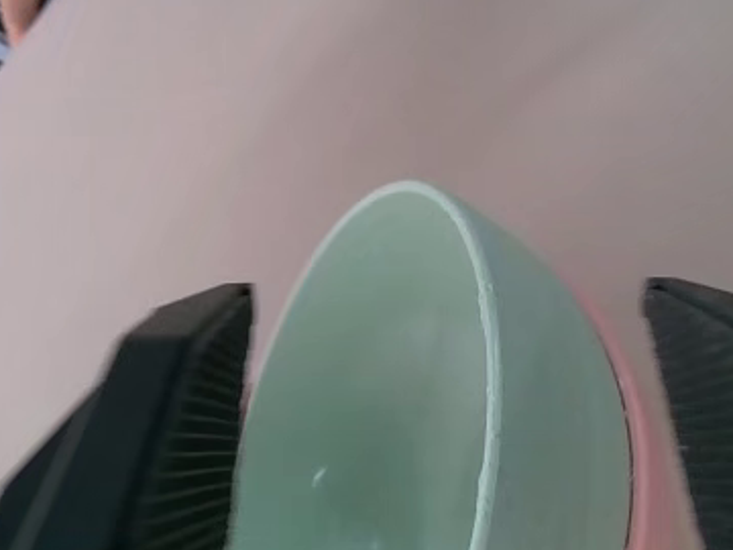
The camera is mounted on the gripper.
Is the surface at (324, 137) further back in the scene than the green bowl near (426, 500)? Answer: Yes
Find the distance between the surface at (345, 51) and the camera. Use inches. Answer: Estimated at 13.9 inches.
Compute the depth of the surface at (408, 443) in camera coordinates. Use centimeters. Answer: Looks like 23.4 centimeters.
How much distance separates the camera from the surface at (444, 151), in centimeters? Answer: That's 29.2 centimeters.
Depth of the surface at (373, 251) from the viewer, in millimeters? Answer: Somewhere near 218 millimeters.
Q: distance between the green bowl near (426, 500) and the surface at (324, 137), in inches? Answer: Around 6.6 inches.
